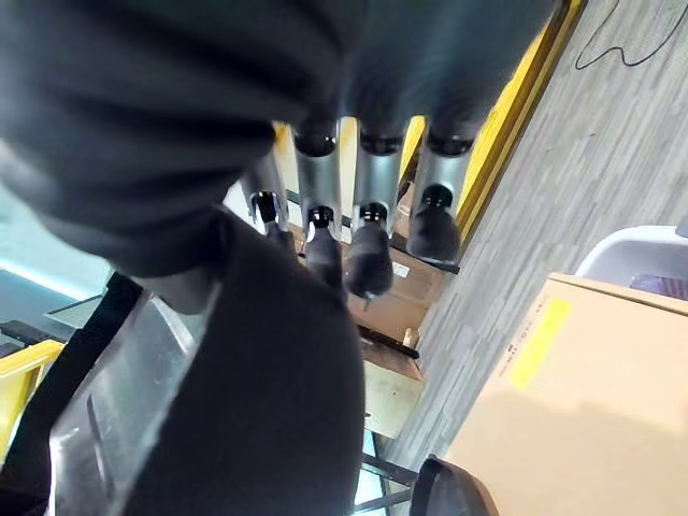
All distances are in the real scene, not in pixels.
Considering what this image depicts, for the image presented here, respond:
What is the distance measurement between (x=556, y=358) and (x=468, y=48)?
37.6cm

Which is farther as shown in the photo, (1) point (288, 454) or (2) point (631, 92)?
(2) point (631, 92)

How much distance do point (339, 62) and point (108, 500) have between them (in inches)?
4.54

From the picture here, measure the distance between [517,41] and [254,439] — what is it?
8.9cm

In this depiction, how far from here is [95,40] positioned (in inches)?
1.61

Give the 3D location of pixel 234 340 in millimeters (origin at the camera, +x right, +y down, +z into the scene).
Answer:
(-17, 12, 63)

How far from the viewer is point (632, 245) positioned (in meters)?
0.374

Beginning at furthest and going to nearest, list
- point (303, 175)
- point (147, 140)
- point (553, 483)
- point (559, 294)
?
point (559, 294) → point (553, 483) → point (303, 175) → point (147, 140)

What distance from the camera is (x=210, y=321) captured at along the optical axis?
0.204ft

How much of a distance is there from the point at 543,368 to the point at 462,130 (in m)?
0.364

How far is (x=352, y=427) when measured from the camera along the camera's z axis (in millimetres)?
76

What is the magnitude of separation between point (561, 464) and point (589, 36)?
205.3 cm

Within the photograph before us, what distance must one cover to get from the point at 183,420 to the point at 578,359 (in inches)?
14.72

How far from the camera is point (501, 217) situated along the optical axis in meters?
1.649

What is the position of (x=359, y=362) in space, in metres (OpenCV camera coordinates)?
(0.008, 0.021, 0.081)

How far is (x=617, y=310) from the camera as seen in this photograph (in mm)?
302

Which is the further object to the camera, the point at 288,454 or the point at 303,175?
the point at 303,175

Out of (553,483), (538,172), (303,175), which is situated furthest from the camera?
(538,172)

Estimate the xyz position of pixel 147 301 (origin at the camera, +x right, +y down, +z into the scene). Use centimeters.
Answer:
(-5.3, 0.8, 10.1)

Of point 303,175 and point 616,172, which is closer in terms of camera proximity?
point 303,175

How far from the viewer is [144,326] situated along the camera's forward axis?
0.098m

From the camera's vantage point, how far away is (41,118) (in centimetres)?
4.5

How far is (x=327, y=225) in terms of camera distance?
0.123 meters
